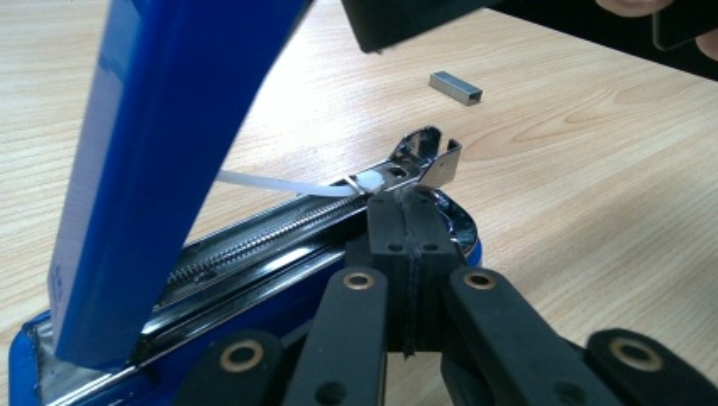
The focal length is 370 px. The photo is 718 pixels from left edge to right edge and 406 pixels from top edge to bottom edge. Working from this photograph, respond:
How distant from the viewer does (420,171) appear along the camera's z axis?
10.5cm

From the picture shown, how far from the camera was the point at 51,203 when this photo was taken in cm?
14.5

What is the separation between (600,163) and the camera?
19.0 cm

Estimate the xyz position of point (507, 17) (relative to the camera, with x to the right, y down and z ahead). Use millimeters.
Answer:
(168, -211, 414)

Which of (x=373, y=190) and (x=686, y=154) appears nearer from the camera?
(x=373, y=190)

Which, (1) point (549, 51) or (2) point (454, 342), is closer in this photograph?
(2) point (454, 342)

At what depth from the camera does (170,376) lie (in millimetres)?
76

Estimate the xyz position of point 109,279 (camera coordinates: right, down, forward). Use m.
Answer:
(-0.040, 0.012, 0.058)

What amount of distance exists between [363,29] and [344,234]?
0.049 meters

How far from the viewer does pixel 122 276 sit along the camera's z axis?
0.063 metres

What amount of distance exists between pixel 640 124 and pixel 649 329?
0.540 feet

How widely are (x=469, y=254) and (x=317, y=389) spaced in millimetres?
67

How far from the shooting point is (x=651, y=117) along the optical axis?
0.235m

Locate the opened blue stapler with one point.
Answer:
(160, 170)

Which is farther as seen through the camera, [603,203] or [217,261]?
[603,203]

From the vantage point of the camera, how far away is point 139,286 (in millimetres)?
61

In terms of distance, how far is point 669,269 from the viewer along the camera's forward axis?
136 millimetres

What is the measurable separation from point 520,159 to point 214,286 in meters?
0.162
